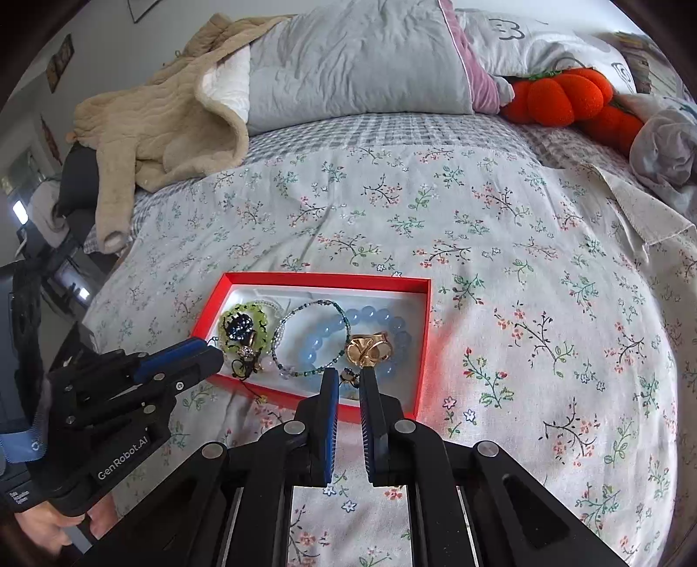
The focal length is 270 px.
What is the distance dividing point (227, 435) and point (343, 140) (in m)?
0.475

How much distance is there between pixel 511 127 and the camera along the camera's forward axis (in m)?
0.461

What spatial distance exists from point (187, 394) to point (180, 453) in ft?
0.201

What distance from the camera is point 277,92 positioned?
511 millimetres

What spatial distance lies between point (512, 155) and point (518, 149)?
5.7 cm

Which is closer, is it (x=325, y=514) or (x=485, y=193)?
(x=325, y=514)

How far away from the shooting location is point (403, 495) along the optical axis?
0.475ft

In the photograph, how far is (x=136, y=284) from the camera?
0.356 metres

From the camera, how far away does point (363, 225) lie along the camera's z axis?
319 mm

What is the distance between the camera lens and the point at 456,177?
0.314 meters

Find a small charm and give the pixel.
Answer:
(262, 398)

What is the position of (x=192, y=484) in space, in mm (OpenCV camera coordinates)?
(-43, 48, 52)

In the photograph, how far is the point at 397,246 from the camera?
273 mm

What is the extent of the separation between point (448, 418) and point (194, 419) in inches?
8.80

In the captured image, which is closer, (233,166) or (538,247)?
(538,247)

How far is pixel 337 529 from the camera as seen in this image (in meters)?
0.136

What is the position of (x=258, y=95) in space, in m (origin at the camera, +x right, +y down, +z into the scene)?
(-0.242, -0.561, 0.521)

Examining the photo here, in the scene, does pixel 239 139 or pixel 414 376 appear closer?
pixel 414 376
